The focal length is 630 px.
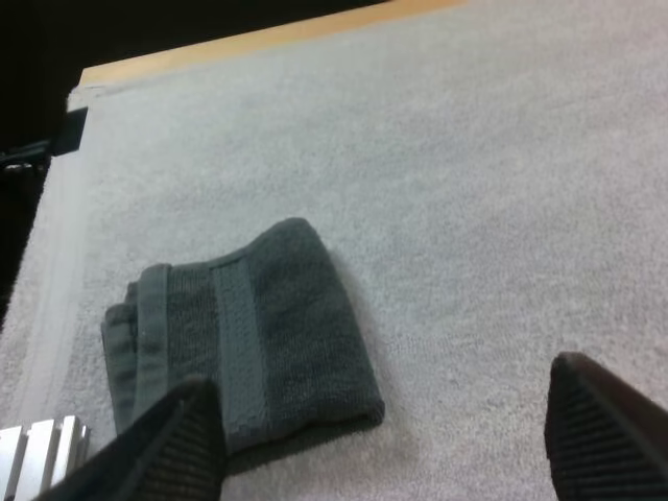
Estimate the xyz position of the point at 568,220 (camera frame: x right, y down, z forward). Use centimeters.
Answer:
(13.1, -2.4, 37.9)

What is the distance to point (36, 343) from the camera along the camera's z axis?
1.286ft

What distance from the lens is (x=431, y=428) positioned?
12.22 inches

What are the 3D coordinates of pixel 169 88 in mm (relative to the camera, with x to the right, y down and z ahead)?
(-152, -148, 547)

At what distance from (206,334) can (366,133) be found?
19.7 cm

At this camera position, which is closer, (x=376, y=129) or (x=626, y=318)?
(x=626, y=318)

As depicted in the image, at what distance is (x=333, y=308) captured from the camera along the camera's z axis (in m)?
0.344

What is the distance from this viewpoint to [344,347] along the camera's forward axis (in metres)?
0.330

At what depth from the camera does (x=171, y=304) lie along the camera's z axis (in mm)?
366

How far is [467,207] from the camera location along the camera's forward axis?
400 millimetres

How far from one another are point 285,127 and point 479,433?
0.279m

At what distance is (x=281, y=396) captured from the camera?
31.6cm

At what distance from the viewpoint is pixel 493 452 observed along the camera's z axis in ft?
0.978

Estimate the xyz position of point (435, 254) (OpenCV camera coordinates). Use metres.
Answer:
(0.053, -0.005, 0.381)

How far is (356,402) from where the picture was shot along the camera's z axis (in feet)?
1.023

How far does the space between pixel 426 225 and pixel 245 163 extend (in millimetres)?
151

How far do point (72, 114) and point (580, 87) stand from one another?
41.9cm

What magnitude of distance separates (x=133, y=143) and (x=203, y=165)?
0.074 metres

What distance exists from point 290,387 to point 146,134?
0.942 ft

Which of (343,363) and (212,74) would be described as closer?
(343,363)
